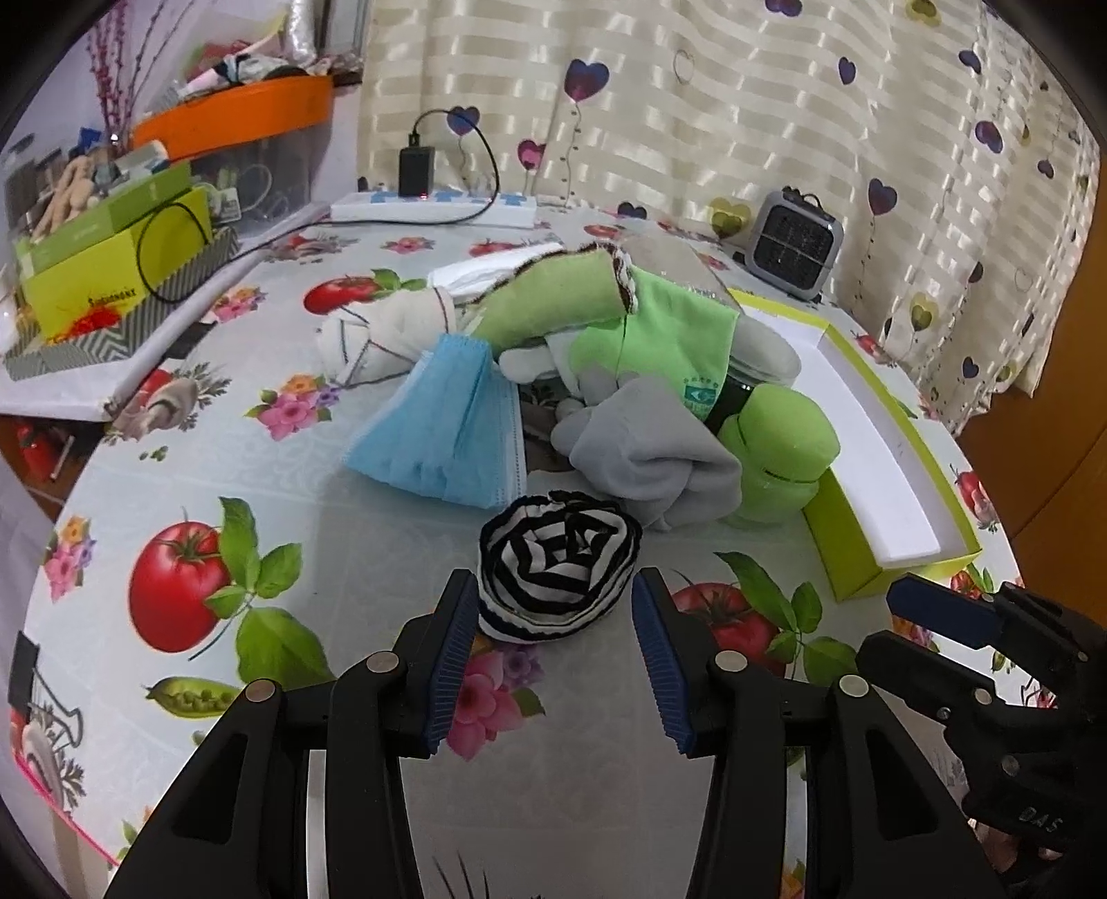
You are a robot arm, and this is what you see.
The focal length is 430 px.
Between the green glove located at (559,292) and the black-and-white striped cloth located at (559,557), which is at greater depth? The green glove.
What gripper opening do I need for the black-and-white striped cloth located at (559,557)? Approx. 6.1 centimeters.
depth of the white cloth located at (374,341) Approx. 20.4 centimeters.
